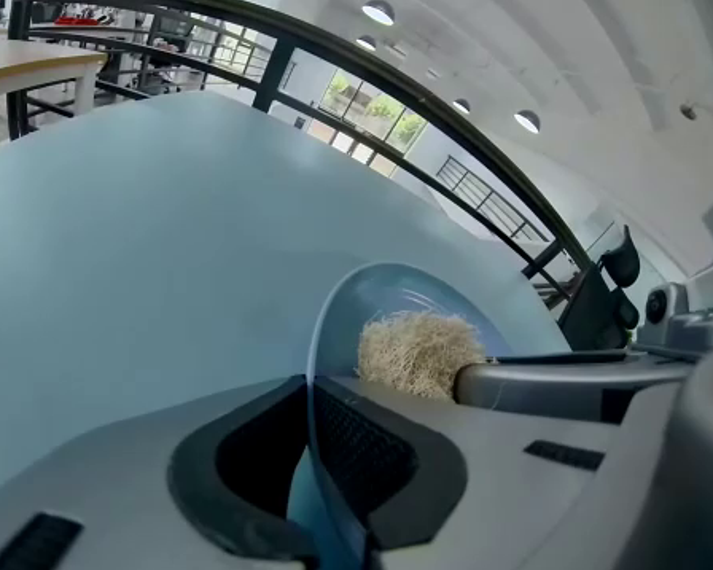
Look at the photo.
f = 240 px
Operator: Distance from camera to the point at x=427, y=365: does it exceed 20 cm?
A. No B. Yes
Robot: A
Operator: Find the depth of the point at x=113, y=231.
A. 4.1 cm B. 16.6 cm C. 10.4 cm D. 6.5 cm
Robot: C
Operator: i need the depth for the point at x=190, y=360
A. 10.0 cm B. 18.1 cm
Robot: A
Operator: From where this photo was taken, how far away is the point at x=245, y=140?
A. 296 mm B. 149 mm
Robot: A
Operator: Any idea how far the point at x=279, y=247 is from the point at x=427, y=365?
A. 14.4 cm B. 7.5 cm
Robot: A
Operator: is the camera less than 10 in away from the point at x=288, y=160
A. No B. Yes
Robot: A
